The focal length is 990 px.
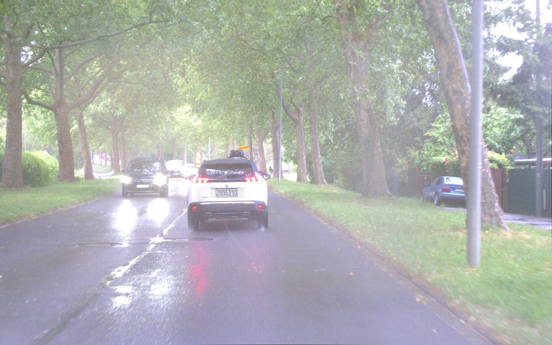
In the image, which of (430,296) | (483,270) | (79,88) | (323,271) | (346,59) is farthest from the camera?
(79,88)

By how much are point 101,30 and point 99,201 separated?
12.8 meters

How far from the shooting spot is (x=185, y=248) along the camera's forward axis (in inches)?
668

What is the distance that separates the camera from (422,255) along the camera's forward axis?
1379 cm

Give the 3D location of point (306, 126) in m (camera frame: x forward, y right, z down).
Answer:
(63.37, 2.07, -2.73)

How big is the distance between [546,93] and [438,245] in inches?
574

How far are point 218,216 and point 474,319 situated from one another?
459 inches

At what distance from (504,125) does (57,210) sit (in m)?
27.8

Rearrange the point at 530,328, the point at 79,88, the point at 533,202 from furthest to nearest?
the point at 79,88
the point at 533,202
the point at 530,328

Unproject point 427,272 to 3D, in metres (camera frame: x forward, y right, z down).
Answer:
(12.37, 1.92, 1.29)

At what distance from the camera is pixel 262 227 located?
20.9m

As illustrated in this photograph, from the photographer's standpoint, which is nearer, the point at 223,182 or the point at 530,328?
the point at 530,328

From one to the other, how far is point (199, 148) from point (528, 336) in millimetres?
13372

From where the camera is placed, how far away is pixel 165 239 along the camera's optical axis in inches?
793

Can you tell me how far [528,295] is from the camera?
10.1 metres

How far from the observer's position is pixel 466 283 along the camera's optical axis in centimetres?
1094

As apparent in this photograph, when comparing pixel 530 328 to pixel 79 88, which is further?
pixel 79 88

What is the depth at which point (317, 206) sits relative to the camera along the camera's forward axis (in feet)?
98.7

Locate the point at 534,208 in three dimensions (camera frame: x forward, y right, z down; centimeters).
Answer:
(3713, 980, 149)

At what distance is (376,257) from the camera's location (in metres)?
15.3

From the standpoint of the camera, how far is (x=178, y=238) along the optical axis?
20.7 meters

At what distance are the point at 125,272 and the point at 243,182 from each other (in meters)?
7.66
